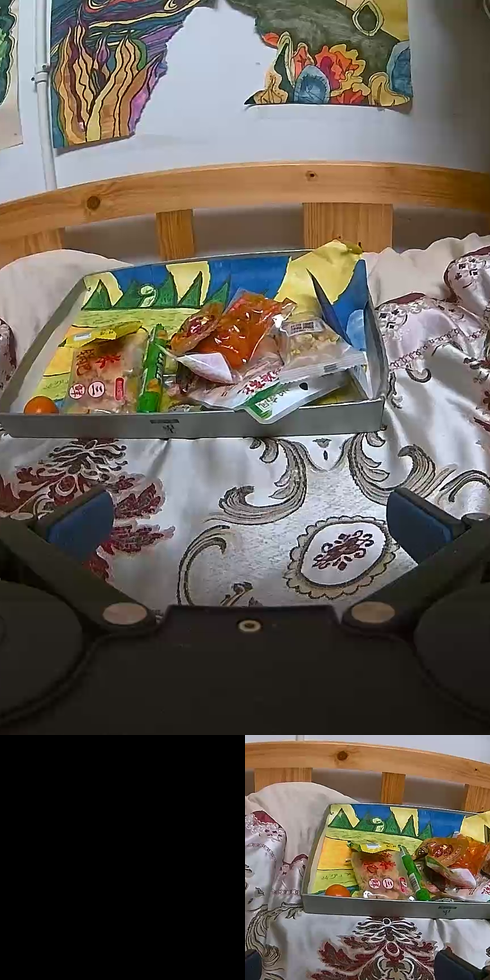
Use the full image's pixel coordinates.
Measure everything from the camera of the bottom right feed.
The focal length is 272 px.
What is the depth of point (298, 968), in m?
0.257
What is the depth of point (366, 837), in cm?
47.4
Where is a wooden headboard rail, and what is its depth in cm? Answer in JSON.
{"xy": [346, 756], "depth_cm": 48.1}
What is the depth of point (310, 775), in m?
0.497
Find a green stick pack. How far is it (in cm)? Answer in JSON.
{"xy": [414, 871], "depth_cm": 37.7}
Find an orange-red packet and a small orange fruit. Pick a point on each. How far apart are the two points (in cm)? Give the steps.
Orange-red packet: at (459, 852), depth ≈ 36.3 cm
Small orange fruit: at (337, 890), depth ≈ 34.4 cm
Gap in the image plane ≈ 18.1 cm
Depth gap = 36.3 − 34.4 = 1.9 cm
Distance = √(gap in the image plane² + depth gap²) = √(18.1² + 1.9²) = 18.2 cm
